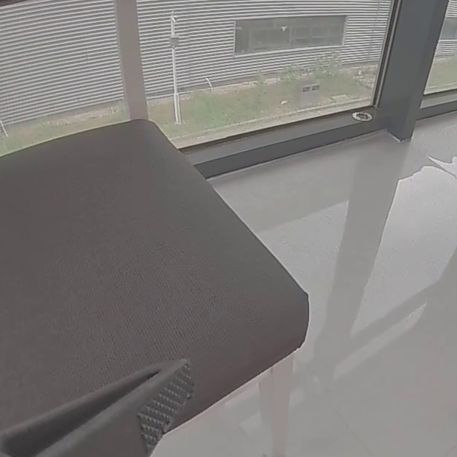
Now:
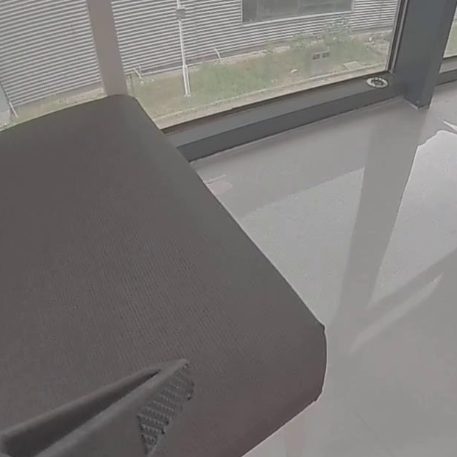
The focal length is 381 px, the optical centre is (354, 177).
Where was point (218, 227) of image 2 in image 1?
[227, 226]
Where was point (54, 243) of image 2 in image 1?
[95, 234]
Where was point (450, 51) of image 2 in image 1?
[432, 86]
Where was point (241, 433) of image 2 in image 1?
[243, 373]
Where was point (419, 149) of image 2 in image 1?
[403, 181]
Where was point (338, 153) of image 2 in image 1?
[324, 179]
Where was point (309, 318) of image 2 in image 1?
[296, 294]
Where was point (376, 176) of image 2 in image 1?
[358, 201]
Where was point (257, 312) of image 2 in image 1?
[257, 287]
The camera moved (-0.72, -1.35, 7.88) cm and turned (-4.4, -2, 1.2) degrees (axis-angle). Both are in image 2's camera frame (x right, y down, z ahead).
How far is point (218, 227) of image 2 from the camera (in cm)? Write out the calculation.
Match in image 1: (227, 226)
Lens distortion: small
Corrected for the turn = (227, 226) rotated by (4.4, 2, -1.2) degrees = (243, 199)
Parallax in y = 199 - 227 = -28 px
Pixels from centre = 199 - 177 = 22 px
Depth = (focal length * move down - pixels from centre * move ahead) / parallax = (381 * (-1.35) - 22 * 7.88) / (-28) = (-514.35 - 173.36) / (-28) = -687.71 / (-28) = 24.6 cm
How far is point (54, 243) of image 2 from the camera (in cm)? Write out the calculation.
Match in image 1: (95, 234)
Lens distortion: too large to triangulate
Depth ~ 20.9 cm
